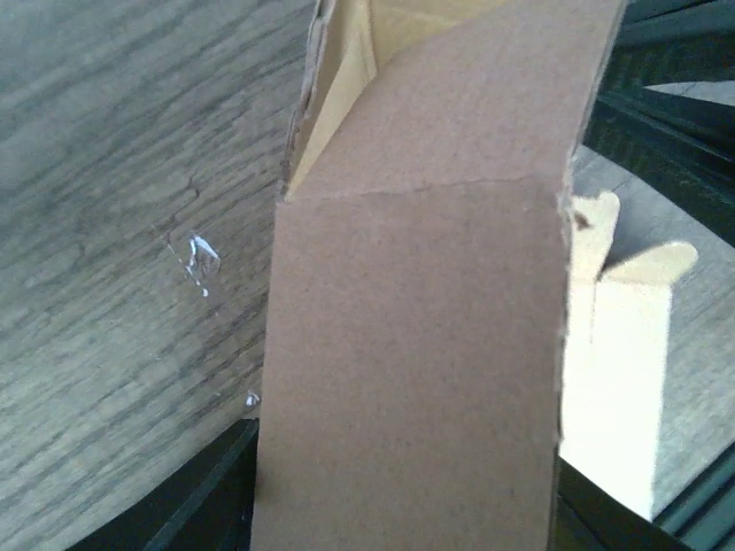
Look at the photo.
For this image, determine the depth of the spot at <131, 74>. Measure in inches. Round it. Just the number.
6
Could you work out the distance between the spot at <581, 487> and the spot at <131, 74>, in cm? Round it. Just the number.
18
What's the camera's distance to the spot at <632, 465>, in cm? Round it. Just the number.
25
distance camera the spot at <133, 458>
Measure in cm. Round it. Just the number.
17
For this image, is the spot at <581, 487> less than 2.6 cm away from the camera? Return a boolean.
false
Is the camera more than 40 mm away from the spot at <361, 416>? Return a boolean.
true
